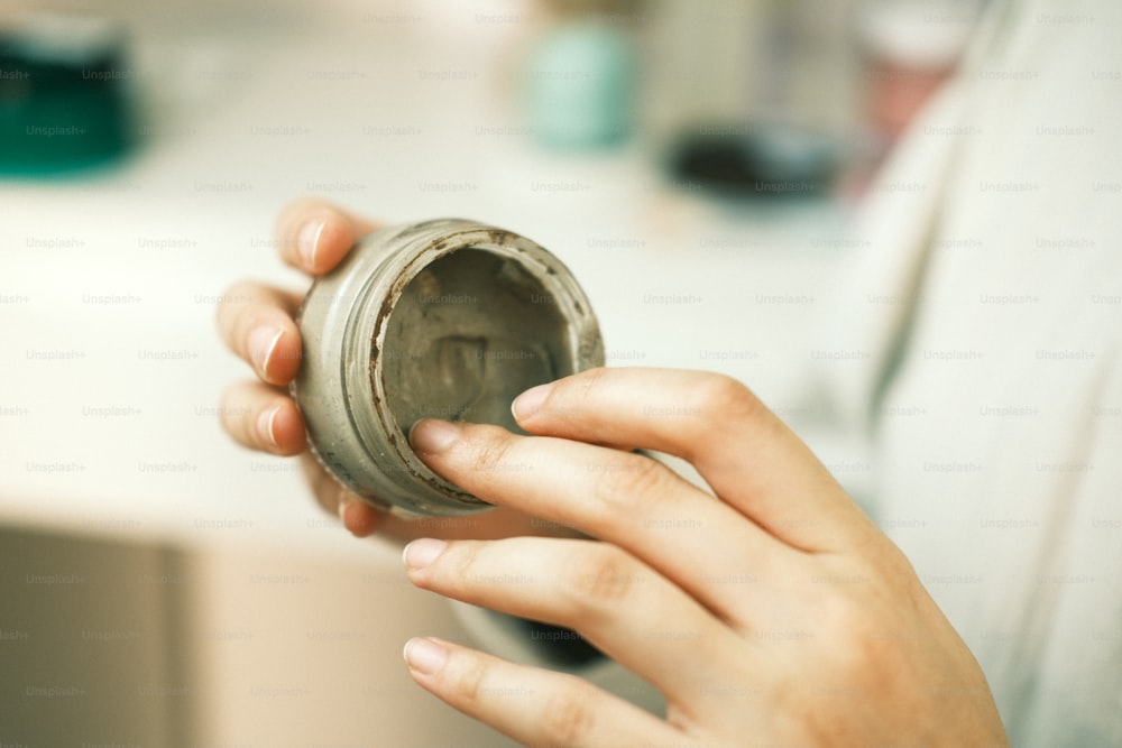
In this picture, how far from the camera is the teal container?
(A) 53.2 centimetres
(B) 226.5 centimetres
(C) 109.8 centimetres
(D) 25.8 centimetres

(A)

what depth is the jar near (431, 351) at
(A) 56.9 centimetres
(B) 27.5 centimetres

(B)

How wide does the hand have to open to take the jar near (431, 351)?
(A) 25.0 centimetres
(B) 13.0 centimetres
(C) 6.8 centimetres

(C)

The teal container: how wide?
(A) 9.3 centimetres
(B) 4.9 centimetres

(B)

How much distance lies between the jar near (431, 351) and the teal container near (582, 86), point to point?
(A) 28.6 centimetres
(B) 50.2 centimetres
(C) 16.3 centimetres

(A)

